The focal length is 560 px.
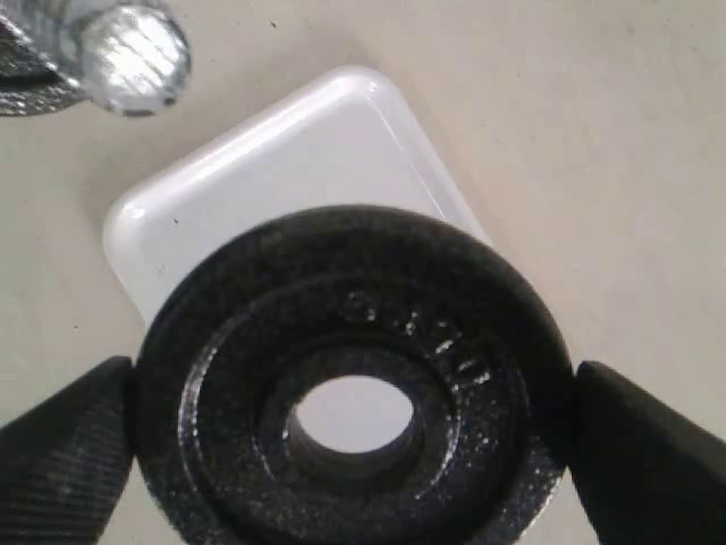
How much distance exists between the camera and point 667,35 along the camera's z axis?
348 millimetres

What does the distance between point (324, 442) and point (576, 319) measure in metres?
0.294

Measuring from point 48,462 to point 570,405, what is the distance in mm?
78

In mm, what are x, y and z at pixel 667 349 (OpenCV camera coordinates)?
(188, 61, 347)

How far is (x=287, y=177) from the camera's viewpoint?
33.0 centimetres

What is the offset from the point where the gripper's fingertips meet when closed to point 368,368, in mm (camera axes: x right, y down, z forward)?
(2, -12, -28)

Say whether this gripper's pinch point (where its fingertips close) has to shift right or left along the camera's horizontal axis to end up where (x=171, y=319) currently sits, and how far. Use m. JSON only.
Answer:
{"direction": "left", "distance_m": 0.030}

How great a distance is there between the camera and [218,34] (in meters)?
0.328

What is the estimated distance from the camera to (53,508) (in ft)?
0.243

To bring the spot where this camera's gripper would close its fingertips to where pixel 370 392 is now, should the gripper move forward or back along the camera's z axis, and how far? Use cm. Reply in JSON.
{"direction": "back", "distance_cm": 2.1}

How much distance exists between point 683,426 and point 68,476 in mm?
85

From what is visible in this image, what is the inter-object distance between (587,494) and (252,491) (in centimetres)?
5.7

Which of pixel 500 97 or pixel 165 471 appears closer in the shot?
pixel 165 471

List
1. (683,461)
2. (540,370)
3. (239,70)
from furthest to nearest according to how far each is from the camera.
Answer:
1. (239,70)
2. (540,370)
3. (683,461)

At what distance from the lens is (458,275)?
0.295ft

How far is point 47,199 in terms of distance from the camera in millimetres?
322

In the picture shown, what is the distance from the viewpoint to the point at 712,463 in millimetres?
69

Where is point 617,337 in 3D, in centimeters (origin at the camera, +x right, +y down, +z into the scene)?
(15.7, 5.4, 34.5)

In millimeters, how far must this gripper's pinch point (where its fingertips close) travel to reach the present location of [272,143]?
235

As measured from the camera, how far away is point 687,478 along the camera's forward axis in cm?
7.1

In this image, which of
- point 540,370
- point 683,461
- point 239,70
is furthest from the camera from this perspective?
point 239,70

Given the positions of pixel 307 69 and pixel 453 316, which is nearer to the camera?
pixel 453 316

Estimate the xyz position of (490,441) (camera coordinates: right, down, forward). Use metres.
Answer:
(0.022, 0.033, 0.095)

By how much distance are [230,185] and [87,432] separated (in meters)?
0.257

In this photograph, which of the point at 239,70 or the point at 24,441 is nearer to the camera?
the point at 24,441

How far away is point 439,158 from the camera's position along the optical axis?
1.103 ft

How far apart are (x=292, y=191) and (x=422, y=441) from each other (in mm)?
259
